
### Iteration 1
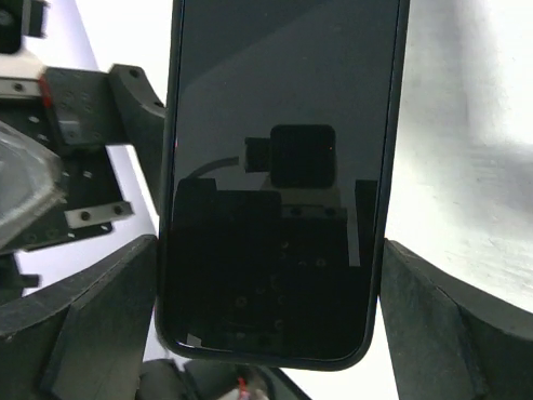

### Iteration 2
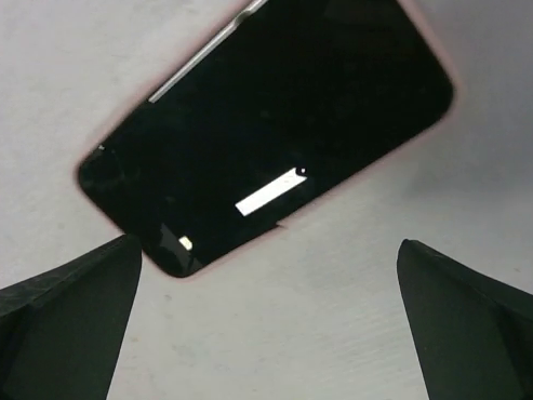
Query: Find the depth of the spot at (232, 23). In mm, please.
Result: 150 mm
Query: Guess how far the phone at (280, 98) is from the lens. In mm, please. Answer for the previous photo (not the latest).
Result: 129 mm
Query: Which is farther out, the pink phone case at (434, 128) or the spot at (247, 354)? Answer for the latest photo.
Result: The spot at (247, 354)
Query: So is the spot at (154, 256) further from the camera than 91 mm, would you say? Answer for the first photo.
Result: Yes
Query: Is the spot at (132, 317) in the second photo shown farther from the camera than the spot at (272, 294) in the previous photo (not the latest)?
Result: Yes
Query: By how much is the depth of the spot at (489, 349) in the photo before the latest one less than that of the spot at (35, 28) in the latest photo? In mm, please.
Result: 96 mm
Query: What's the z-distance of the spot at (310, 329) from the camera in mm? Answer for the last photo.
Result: 213 mm
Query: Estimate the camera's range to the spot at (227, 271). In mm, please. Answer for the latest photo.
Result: 206 mm
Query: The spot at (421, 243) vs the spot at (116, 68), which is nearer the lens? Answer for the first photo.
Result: The spot at (421, 243)
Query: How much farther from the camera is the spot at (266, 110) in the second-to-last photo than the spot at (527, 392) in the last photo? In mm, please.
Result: 57 mm
